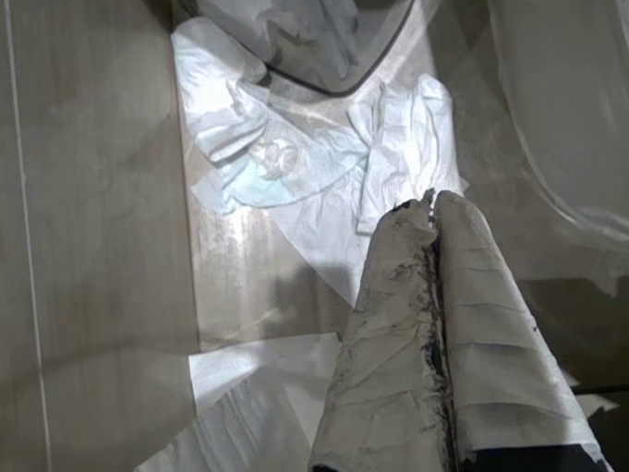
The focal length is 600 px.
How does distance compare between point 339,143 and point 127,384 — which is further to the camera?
point 339,143

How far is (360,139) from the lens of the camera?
2.057 ft

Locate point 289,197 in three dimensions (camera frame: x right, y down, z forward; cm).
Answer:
(-2.4, -4.0, 63.8)

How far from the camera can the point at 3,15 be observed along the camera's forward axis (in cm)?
37.4

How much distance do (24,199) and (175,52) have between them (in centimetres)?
30.8

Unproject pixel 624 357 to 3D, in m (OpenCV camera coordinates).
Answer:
(0.318, 0.124, 0.596)

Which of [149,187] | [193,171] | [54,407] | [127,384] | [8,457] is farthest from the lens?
[193,171]

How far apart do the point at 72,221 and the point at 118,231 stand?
2.60 inches

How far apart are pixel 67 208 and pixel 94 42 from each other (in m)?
0.14

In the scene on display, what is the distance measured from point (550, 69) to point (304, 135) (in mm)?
249

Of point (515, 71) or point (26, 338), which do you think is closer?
point (26, 338)

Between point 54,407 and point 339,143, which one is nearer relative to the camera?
point 54,407

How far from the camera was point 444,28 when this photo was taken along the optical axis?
624mm

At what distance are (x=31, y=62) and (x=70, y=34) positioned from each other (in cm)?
6.1

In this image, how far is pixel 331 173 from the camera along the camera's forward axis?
627 millimetres

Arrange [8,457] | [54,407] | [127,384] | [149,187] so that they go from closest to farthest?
[8,457]
[54,407]
[127,384]
[149,187]

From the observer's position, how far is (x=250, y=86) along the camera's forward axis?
0.61 meters

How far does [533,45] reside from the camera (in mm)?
582

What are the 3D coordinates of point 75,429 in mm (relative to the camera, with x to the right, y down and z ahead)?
(-154, 126, 411)

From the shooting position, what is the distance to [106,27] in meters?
0.51

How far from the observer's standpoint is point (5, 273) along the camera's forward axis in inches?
13.95

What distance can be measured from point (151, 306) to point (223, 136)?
0.18 meters

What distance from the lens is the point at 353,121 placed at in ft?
2.08
